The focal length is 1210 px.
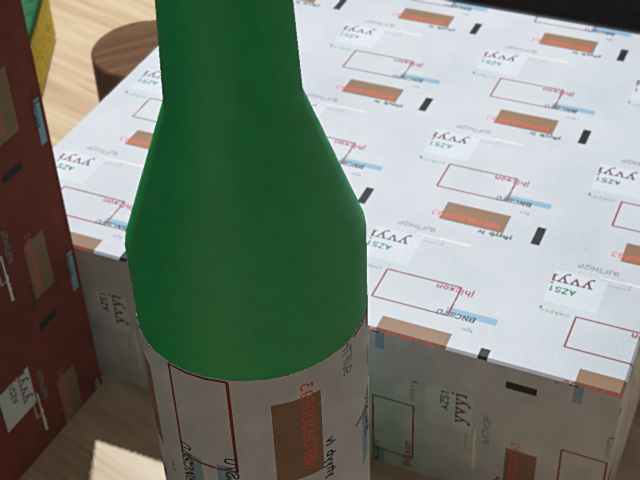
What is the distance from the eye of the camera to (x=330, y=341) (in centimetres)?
29.4

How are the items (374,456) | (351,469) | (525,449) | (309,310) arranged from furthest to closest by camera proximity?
(374,456)
(525,449)
(351,469)
(309,310)

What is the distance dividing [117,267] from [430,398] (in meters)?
0.115

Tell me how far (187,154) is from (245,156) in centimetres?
1.3

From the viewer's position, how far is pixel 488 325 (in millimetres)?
378

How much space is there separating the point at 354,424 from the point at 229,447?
0.117 feet

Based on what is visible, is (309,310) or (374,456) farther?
(374,456)

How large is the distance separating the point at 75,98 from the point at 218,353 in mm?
349

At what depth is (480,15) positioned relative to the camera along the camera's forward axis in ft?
1.737

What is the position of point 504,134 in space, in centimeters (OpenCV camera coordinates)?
(7.0, -4.0, 45.8)

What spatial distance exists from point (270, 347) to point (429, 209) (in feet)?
0.499

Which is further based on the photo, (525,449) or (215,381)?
(525,449)

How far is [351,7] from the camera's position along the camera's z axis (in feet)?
1.768

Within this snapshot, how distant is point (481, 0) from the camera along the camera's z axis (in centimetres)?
93.2

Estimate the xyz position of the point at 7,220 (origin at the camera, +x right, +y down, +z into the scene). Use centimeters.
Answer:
(-9.6, -0.6, 37.2)

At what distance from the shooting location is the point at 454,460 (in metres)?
0.402

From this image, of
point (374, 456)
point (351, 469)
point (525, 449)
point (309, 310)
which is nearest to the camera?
point (309, 310)

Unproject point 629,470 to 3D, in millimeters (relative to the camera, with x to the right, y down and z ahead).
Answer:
(106, 79, 412)

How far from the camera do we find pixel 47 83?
618mm

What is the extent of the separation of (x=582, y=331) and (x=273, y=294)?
5.33 inches

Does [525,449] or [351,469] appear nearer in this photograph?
[351,469]

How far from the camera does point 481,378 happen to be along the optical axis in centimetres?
37.3

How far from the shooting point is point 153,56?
512 mm
